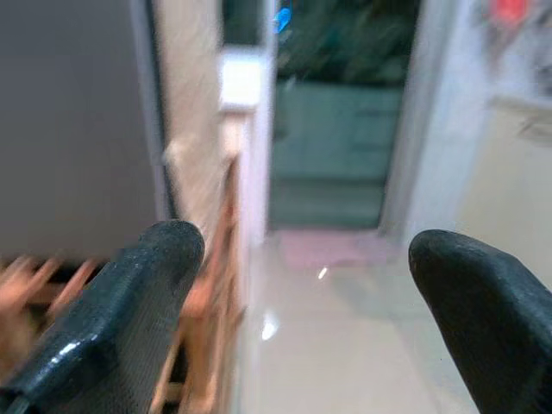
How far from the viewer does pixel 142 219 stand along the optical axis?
38.8 cm

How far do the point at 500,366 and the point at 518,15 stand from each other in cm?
143.1

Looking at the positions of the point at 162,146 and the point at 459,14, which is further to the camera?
the point at 459,14

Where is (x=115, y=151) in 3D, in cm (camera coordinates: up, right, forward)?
(5.6, -16.0, 35.0)

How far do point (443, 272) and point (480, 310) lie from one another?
1.5cm

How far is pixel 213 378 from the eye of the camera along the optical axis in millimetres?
502

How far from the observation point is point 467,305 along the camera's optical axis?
7.6cm

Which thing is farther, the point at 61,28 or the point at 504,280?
the point at 61,28

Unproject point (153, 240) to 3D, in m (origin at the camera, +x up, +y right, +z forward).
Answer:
(-0.008, -0.029, 0.084)

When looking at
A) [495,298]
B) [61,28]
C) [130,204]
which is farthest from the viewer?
[130,204]

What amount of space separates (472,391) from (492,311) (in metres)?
0.022

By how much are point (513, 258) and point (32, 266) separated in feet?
1.594

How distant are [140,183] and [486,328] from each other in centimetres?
35.2

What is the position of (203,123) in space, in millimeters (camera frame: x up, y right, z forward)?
(104, -91, 436)

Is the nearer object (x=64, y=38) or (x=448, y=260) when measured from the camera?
(x=448, y=260)

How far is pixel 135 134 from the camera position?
342 millimetres

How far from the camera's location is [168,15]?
1.020 ft

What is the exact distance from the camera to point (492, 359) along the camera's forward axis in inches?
2.70

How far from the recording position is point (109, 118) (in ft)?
1.098

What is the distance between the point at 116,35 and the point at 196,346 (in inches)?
12.51

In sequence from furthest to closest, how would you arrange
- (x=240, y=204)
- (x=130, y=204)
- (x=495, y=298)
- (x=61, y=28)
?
(x=240, y=204) → (x=130, y=204) → (x=61, y=28) → (x=495, y=298)

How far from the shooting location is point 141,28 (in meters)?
0.300

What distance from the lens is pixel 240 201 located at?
3.115 feet
